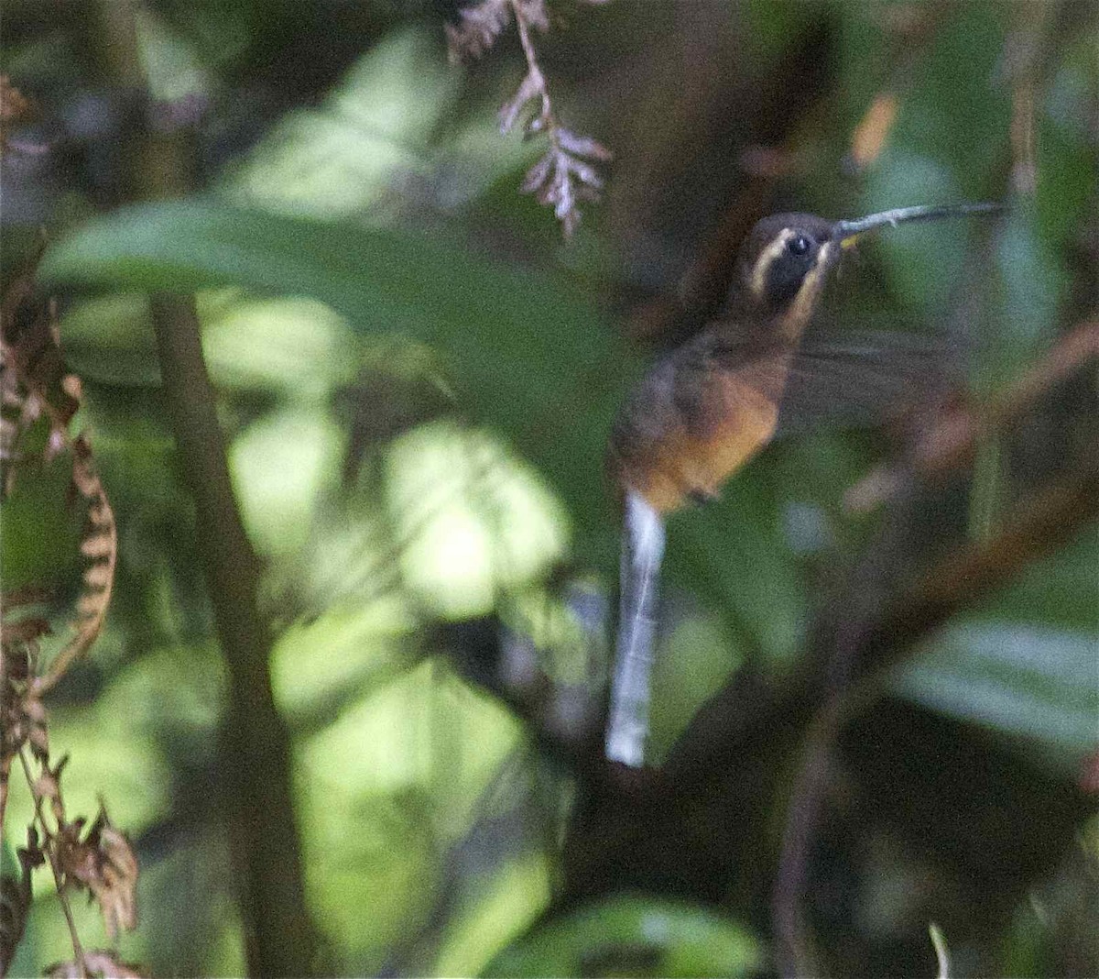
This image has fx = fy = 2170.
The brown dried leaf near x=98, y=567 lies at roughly thirty-six centimetres from the camera.
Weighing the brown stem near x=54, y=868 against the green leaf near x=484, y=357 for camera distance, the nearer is the brown stem.
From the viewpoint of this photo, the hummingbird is forty-four centimetres away.
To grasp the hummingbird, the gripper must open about three centimetres.
